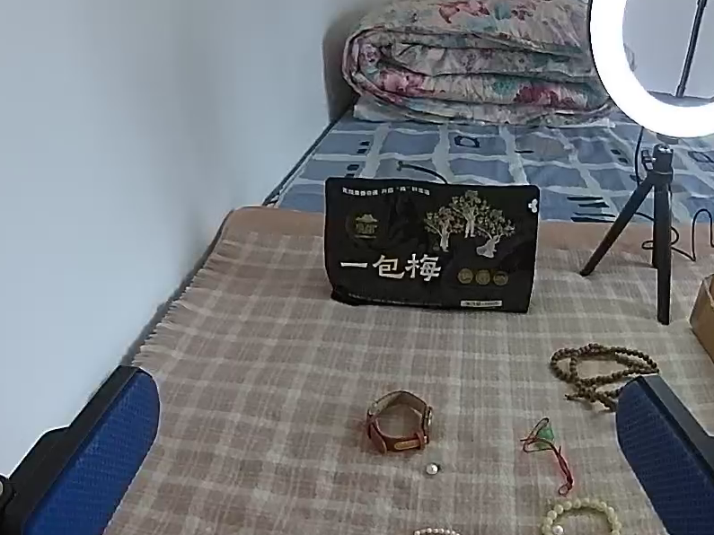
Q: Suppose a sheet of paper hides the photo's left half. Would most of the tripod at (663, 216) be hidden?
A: no
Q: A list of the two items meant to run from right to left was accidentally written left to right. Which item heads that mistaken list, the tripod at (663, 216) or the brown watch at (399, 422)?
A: the brown watch
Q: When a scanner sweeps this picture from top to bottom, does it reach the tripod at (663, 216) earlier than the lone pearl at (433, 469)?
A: yes
